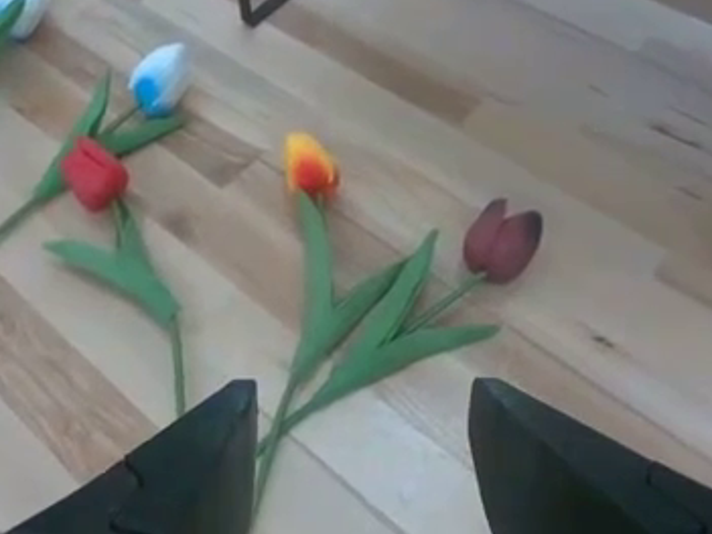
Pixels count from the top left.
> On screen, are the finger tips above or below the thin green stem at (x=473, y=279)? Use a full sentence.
In the photo, the finger tips are below the thin green stem at (x=473, y=279).
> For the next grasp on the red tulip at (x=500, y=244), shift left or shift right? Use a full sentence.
Measured against the claw, the red tulip at (x=500, y=244) lies right.
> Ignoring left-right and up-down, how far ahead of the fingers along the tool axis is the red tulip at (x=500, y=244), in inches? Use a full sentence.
The approach depth from the fingertips to the red tulip at (x=500, y=244) is about 9.5 in.
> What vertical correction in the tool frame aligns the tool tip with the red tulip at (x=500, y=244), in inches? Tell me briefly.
Move 1.8 in down.
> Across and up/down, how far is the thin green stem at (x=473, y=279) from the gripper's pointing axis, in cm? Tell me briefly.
Go 8.5 cm right and 7.1 cm down.
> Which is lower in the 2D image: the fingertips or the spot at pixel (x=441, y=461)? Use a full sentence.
The spot at pixel (x=441, y=461) is lower in the 2D image.
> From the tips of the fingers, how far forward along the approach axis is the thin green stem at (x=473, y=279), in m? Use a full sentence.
The approach depth from the fingertips to the thin green stem at (x=473, y=279) is about 0.259 m.
